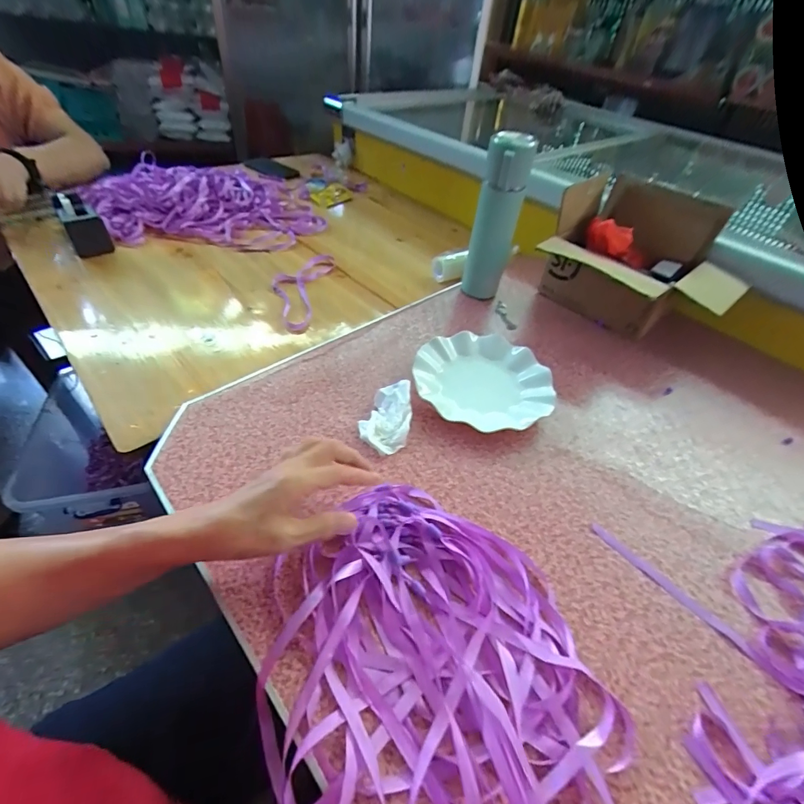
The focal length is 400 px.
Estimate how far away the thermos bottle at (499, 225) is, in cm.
63.5
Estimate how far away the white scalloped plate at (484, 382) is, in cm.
54.3
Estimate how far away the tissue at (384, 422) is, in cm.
48.8
